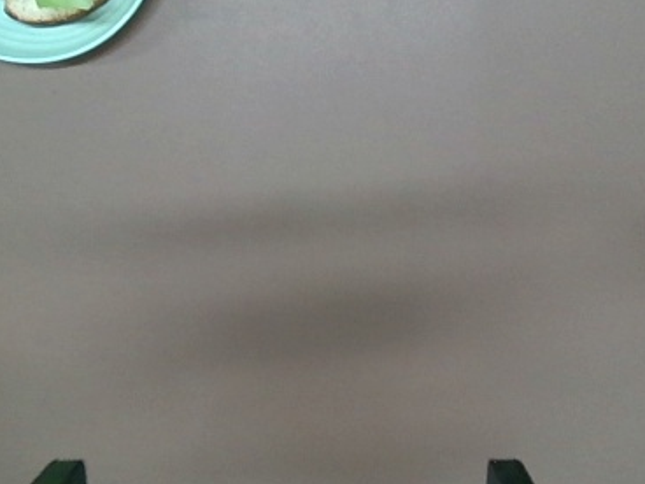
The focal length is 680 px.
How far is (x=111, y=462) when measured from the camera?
0.597m

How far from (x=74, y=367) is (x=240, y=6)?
1.070 feet

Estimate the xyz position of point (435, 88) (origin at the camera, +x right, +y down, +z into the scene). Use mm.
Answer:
(87, -118, 518)

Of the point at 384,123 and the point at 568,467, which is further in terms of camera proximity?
the point at 568,467

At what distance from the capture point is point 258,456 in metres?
0.596

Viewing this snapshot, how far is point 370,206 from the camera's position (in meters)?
0.541

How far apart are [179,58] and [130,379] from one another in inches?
10.57

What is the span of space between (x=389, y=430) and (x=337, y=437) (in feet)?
0.150

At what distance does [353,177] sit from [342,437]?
0.226 metres

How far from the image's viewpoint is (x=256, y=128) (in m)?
0.526

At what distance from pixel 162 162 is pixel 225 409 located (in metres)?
0.216

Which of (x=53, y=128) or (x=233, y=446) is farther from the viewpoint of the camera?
(x=233, y=446)

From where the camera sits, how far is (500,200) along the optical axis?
0.539 m

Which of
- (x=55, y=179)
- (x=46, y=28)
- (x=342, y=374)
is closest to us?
(x=46, y=28)

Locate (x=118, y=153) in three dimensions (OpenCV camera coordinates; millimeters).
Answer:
(-160, -69, 531)

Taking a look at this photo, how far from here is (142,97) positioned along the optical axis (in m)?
0.520

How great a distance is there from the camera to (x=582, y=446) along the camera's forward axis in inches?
23.33

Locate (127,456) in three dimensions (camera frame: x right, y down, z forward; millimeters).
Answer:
(-169, 186, 596)

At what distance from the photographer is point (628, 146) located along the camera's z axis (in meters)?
0.528

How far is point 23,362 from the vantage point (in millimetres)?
575

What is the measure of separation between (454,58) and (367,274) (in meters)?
0.183

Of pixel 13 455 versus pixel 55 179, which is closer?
pixel 55 179

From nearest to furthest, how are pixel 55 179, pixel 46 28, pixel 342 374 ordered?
pixel 46 28, pixel 55 179, pixel 342 374
